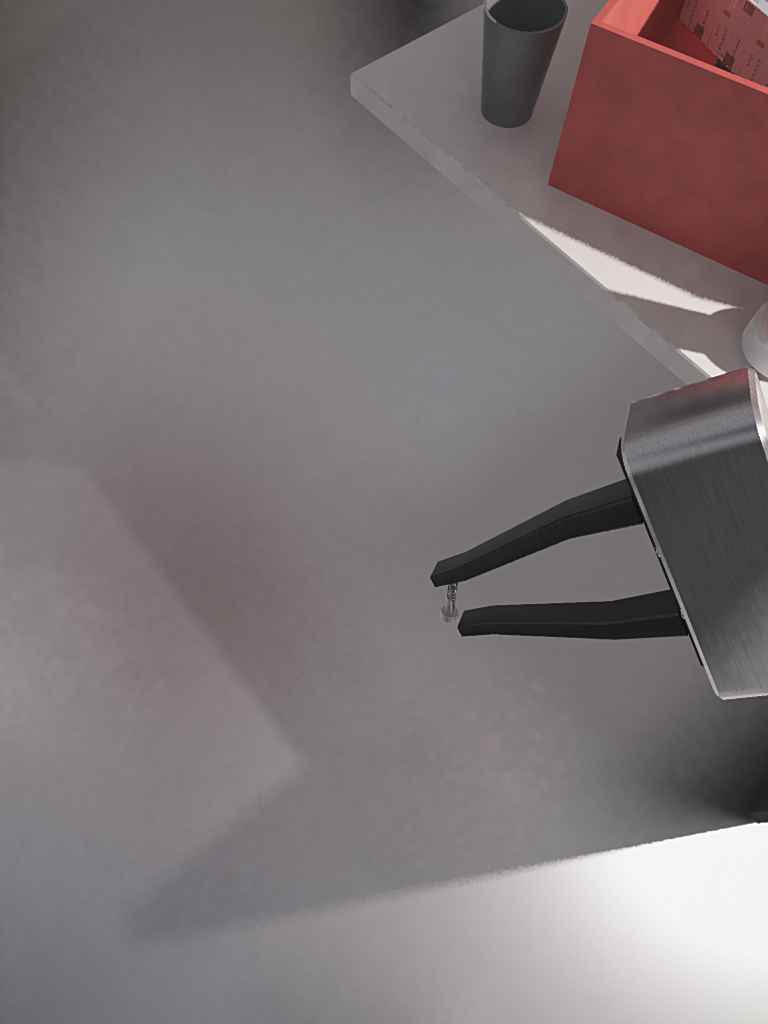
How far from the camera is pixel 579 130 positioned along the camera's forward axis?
0.73m

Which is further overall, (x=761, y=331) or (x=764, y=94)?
(x=761, y=331)

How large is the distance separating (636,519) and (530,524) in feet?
0.17

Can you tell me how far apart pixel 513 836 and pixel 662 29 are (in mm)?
1084

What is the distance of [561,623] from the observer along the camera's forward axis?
0.37 metres

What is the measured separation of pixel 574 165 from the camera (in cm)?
76.0

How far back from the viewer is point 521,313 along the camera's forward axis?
1551 millimetres

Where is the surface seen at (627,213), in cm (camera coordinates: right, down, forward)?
(24.8, -30.4, 77.0)

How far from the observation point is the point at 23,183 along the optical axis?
1674mm

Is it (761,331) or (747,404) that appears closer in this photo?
(747,404)

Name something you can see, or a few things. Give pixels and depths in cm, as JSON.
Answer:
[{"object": "cup", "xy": [517, 56], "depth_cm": 74.7}]

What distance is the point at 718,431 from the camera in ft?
0.92

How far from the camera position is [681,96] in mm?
648

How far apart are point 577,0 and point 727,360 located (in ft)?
1.77

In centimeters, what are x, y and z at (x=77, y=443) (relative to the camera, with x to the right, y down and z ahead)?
(-57.0, -12.7, 140.6)

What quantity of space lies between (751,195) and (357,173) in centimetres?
119.6

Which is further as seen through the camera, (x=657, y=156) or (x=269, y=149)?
(x=269, y=149)

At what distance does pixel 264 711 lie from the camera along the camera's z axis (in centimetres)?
121.0
